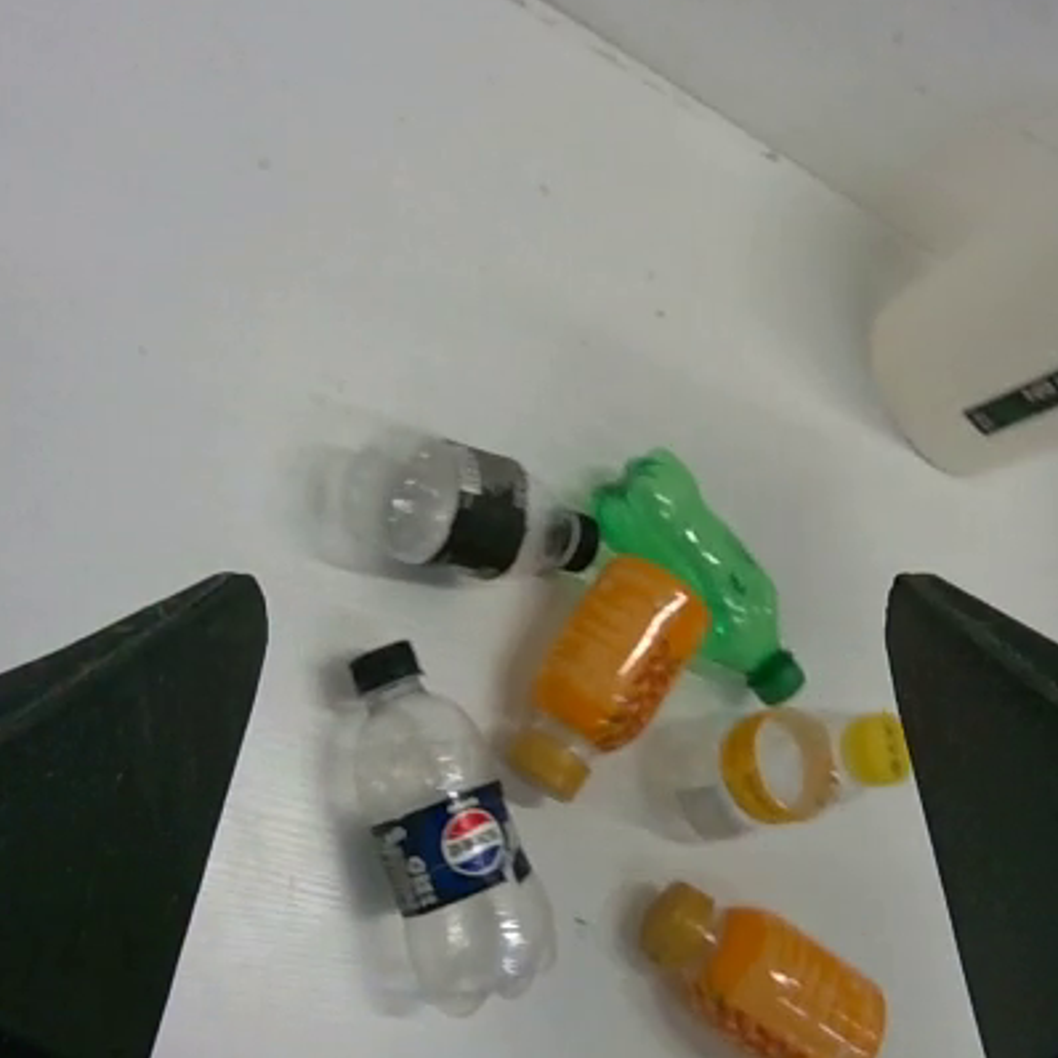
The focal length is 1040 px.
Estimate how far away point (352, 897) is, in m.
0.441
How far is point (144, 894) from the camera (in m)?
0.114
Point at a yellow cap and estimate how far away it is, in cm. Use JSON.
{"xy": [538, 753], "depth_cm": 47.7}
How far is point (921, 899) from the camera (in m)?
0.626
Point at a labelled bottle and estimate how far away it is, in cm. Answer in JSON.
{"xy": [431, 798], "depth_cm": 42.2}
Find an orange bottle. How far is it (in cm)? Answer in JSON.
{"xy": [785, 1000], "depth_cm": 47.7}
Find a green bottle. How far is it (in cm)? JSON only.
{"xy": [655, 519], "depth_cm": 55.2}
